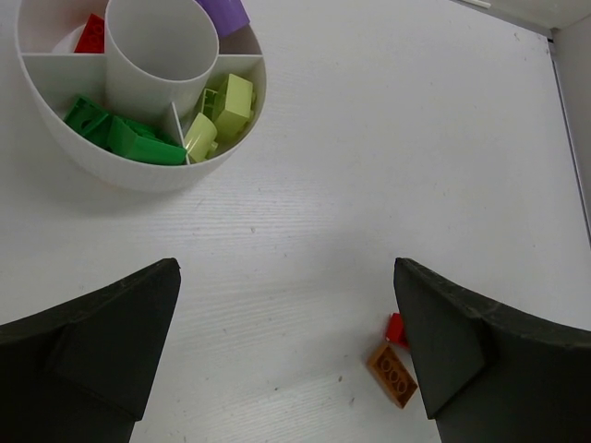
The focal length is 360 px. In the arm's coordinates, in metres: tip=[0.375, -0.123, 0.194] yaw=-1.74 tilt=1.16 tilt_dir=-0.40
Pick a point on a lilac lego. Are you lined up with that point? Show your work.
Lilac lego: pixel (223, 15)
Where the gripper would land if it went straight down: (191, 287)
Gap right in the picture ≈ -0.012 m, ignoring height (the point only appears right of the landing spot because of the viewpoint)
Gap up in the picture ≈ 0.178 m
Picture right, in the arm's axes = (cos(yaw), sin(yaw)) = (cos(-1.74), sin(-1.74)) = (-0.168, -0.986)
Picture up, in the arm's axes = (-sin(yaw), cos(yaw)) = (0.986, -0.168)
Move = gap right * picture right + gap up * picture up = -0.012 * (-0.168, -0.986) + 0.178 * (0.986, -0.168) = (0.178, -0.018) m
Goal = tip + move = (0.375, -0.123) + (0.178, -0.018) = (0.553, -0.141) m
Distance to move = sqrt(0.178^2 + (-0.018)^2) = 0.179 m
Lined up (within 0.02 m)? 0.179 >= 0.02, so no
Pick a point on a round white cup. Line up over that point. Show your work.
Round white cup: pixel (161, 56)
Where the gripper would land if it went straight down: (191, 287)
Gap right in the picture ≈ -0.047 m
Gap up in the picture ≈ 0.152 m
Picture right, in the arm's axes = (cos(yaw), sin(yaw)) = (cos(-1.74), sin(-1.74)) = (-0.168, -0.986)
Picture up, in the arm's axes = (-sin(yaw), cos(yaw)) = (0.986, -0.168)
Move = gap right * picture right + gap up * picture up = -0.047 * (-0.168, -0.986) + 0.152 * (0.986, -0.168) = (0.158, 0.021) m
Goal = tip + move = (0.375, -0.123) + (0.158, 0.021) = (0.533, -0.102) m
Distance to move = sqrt(0.158^2 + 0.021^2) = 0.159 m
Lined up already (within 0.02 m)? 0.159 >= 0.02, so no
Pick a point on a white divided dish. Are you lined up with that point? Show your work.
White divided dish: pixel (138, 174)
Where the gripper would land if it went straight down: (191, 287)
Gap right in the picture ≈ -0.054 m
Gap up in the picture ≈ 0.065 m
Picture right, in the arm's axes = (cos(yaw), sin(yaw)) = (cos(-1.74), sin(-1.74)) = (-0.168, -0.986)
Picture up, in the arm's axes = (-sin(yaw), cos(yaw)) = (0.986, -0.168)
Move = gap right * picture right + gap up * picture up = -0.054 * (-0.168, -0.986) + 0.065 * (0.986, -0.168) = (0.073, 0.042) m
Goal = tip + move = (0.375, -0.123) + (0.073, 0.042) = (0.448, -0.081) m
Distance to move = sqrt(0.073^2 + 0.042^2) = 0.084 m
Lined up (within 0.02 m)? 0.084 >= 0.02, so no
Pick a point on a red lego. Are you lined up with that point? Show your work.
Red lego: pixel (91, 34)
Where the gripper would land if it went straight down: (191, 287)
Gap right in the picture ≈ -0.093 m
Gap up in the picture ≈ 0.178 m
Picture right, in the arm's axes = (cos(yaw), sin(yaw)) = (cos(-1.74), sin(-1.74)) = (-0.168, -0.986)
Picture up, in the arm's axes = (-sin(yaw), cos(yaw)) = (0.986, -0.168)
Move = gap right * picture right + gap up * picture up = -0.093 * (-0.168, -0.986) + 0.178 * (0.986, -0.168) = (0.191, 0.062) m
Goal = tip + move = (0.375, -0.123) + (0.191, 0.062) = (0.566, -0.061) m
Distance to move = sqrt(0.191^2 + 0.062^2) = 0.201 m
Lined up (within 0.02 m)? 0.201 >= 0.02, so no
